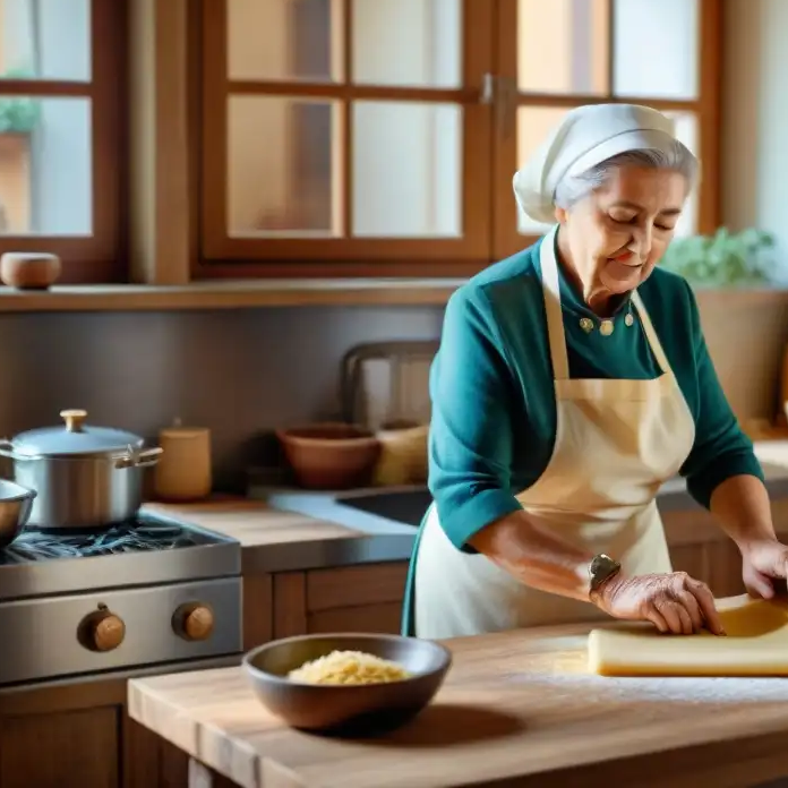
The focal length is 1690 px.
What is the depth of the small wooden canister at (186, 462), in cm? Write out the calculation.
Opposite edges: (177, 423), (177, 501)
True span ≈ 17.1 cm
Span in the image = 501 − 423 = 78 px
Depth = focal length × true span ÷ span in the image = 1690 × 17.1 ÷ 78 = 370.5 cm
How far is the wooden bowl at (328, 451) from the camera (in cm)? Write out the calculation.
Opposite edges: (283, 453), (380, 446)
True span ≈ 21.9 cm
Span in the image = √((380 − 283)² + (453 − 446)²) = 97 px
Depth = focal length × true span ÷ span in the image = 1690 × 21.9 ÷ 97 = 381.6 cm
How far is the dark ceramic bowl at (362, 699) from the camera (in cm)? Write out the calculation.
Opposite edges: (243, 668), (450, 668)
True span ≈ 22.5 cm
Span in the image = 450 − 243 = 207 px
Depth = focal length × true span ÷ span in the image = 1690 × 22.5 ÷ 207 = 183.7 cm
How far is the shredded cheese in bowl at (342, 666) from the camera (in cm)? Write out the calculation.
Opposite edges: (288, 673), (410, 673)
True span ≈ 13.7 cm
Span in the image = 410 − 288 = 122 px
Depth = focal length × true span ÷ span in the image = 1690 × 13.7 ÷ 122 = 189.8 cm
